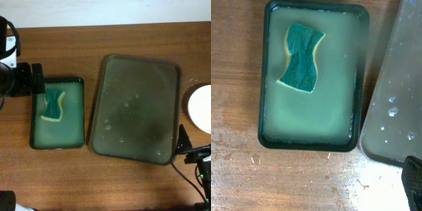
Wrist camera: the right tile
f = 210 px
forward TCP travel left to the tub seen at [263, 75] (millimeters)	309
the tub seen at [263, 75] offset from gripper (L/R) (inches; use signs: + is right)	-3.0
